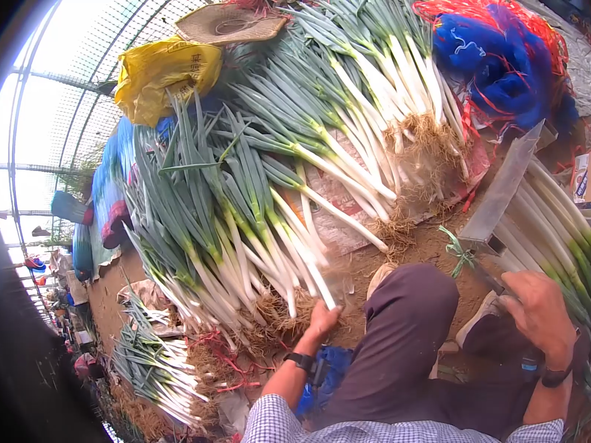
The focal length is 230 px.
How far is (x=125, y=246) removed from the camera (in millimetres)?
1345

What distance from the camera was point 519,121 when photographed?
0.41 m

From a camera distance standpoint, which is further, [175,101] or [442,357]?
[175,101]

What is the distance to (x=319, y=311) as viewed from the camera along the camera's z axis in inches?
21.62

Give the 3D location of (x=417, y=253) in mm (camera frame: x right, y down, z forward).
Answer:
(367, 97, 609)

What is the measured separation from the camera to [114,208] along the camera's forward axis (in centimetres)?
110.8

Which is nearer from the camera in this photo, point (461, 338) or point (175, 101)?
point (461, 338)

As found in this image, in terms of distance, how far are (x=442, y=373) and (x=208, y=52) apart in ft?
4.85

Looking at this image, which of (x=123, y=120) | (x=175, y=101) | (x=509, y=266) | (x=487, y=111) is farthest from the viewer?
(x=123, y=120)

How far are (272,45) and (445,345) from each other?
1.40m

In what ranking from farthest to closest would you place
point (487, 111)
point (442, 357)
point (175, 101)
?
point (175, 101)
point (442, 357)
point (487, 111)

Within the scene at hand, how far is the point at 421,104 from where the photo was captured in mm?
491

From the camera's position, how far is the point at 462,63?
448mm

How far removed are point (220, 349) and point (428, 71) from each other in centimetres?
138.8

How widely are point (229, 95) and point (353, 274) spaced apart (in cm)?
91.2

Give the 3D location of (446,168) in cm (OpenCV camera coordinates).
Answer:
(43.8, -16.2, 54.8)

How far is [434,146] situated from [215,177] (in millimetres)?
674

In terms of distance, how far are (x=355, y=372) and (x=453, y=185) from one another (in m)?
0.58

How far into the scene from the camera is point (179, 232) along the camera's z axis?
0.66 m

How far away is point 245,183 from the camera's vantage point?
749mm

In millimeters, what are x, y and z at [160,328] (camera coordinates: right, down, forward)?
(-791, 592, 1023)

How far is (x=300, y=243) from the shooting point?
2.354 feet
